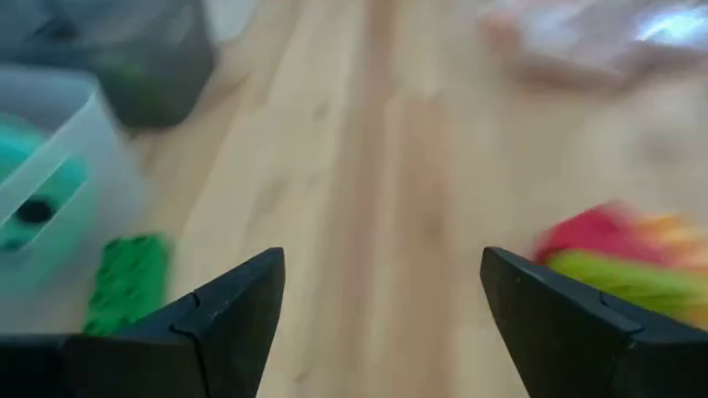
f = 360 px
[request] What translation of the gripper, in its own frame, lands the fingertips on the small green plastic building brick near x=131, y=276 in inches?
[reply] left 5.4 / down 2.0 / forward 2.9
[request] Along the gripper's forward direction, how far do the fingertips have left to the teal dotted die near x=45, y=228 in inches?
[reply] 2.8
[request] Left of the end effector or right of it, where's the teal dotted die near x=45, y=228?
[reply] left
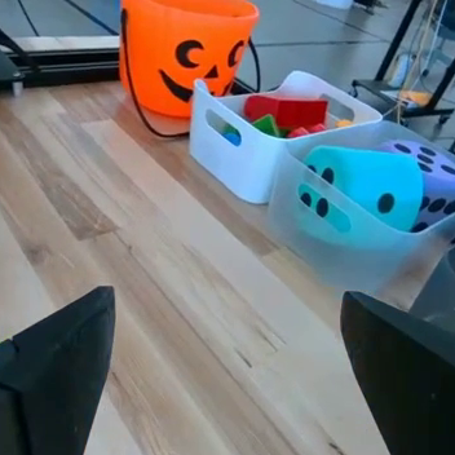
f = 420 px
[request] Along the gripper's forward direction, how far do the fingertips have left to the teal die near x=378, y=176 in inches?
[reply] 9.4
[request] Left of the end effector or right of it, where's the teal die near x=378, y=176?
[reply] right
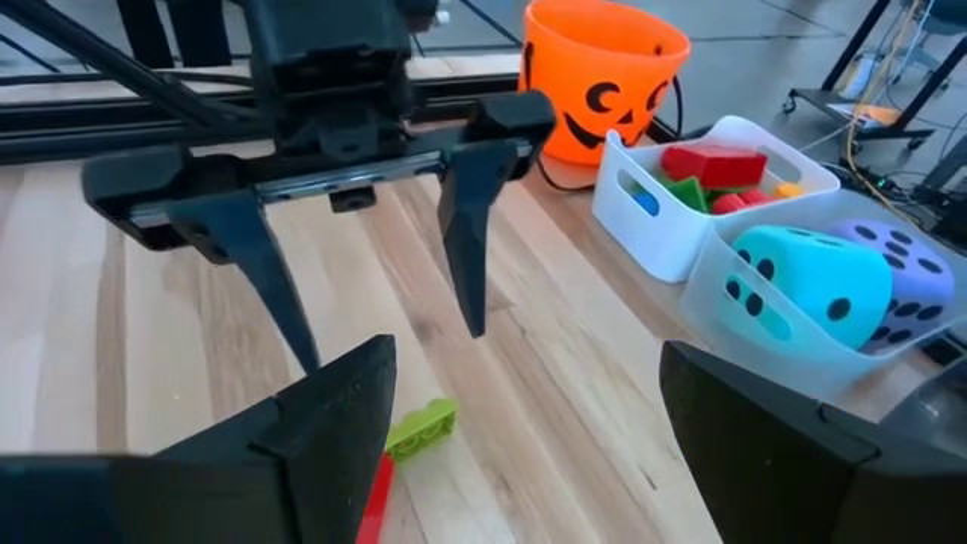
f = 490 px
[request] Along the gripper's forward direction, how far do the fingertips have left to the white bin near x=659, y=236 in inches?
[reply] 11.9
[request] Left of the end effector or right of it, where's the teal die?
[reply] right
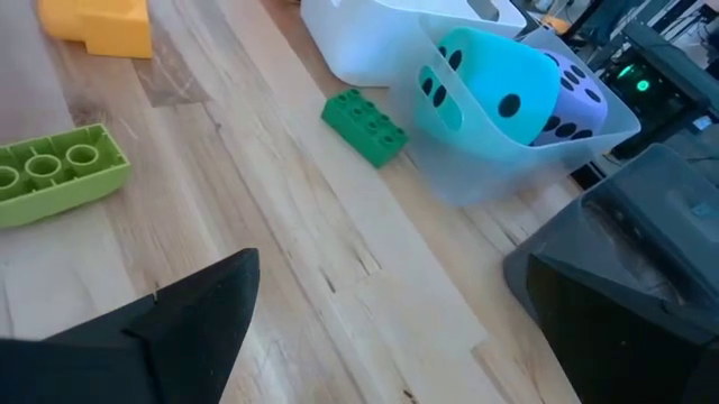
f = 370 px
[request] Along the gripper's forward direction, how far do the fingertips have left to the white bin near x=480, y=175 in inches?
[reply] 6.2
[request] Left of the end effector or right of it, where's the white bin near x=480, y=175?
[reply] right
